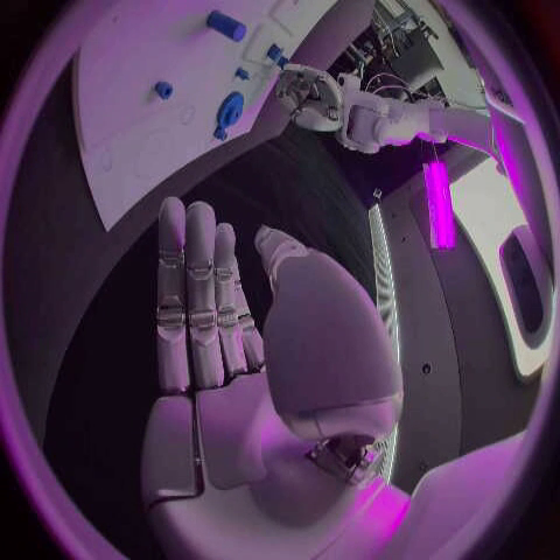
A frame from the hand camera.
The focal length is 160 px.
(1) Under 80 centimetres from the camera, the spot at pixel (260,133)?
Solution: Yes.
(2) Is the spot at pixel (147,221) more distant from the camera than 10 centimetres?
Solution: Yes.
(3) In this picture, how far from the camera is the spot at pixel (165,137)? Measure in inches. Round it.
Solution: 6 inches.
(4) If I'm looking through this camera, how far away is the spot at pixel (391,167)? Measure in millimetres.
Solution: 2232 millimetres.
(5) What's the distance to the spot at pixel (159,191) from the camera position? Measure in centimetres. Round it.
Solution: 23 centimetres.
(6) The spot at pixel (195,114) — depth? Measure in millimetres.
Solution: 164 millimetres.
